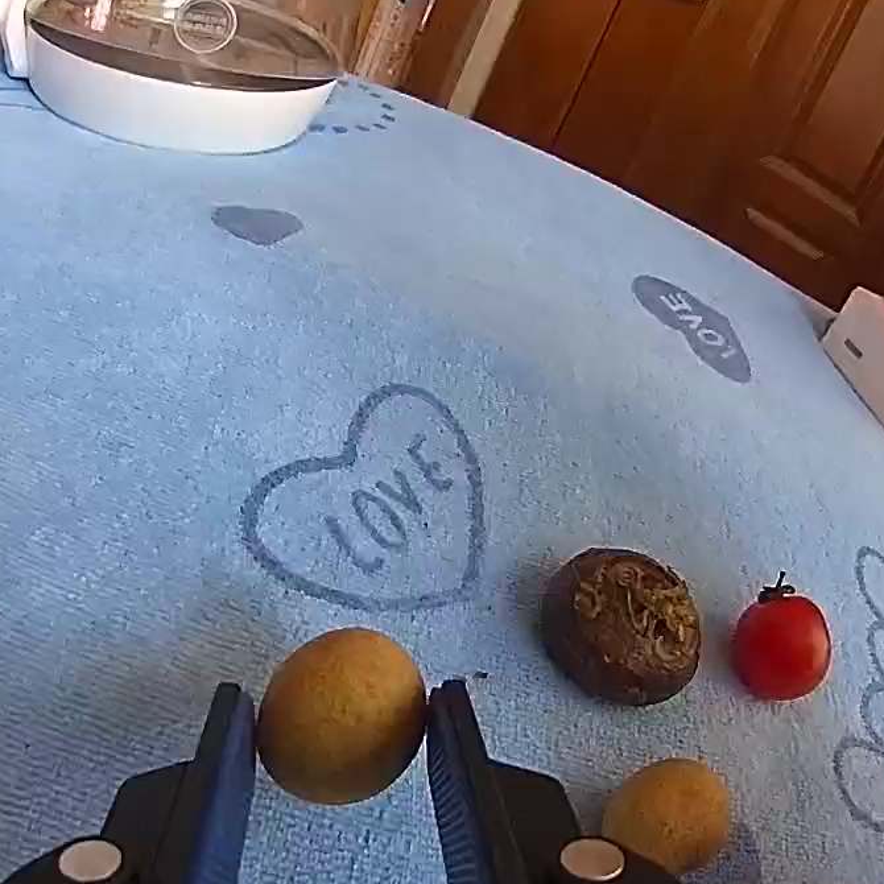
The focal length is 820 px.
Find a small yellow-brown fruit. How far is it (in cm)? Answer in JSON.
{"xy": [345, 702], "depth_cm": 11.6}
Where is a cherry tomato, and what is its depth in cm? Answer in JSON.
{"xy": [784, 643], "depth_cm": 18.9}
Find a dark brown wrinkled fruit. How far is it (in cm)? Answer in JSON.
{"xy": [615, 619], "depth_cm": 17.4}
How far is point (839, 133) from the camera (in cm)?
94.7
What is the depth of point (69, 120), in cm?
29.1
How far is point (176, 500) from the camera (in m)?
0.178
